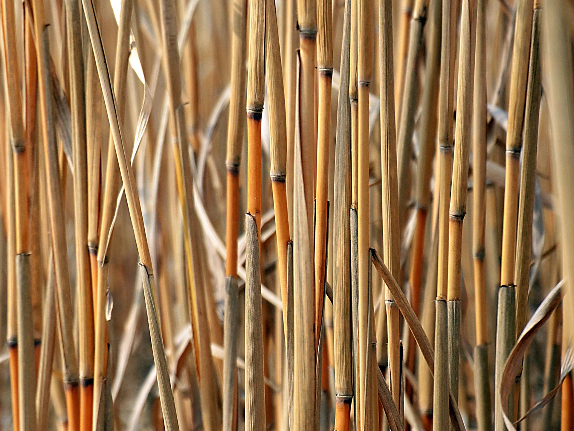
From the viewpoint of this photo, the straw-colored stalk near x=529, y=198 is 17.6in away.
